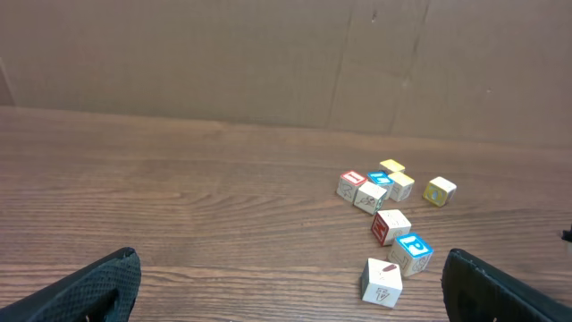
From the camera, how far is the block near (382, 286)?
Answer: Looks like 26.3 cm.
What's the horizontal offset of the block near (382, 286) from the tool tip in this view?
Answer: Best guess: 8.7 cm right.
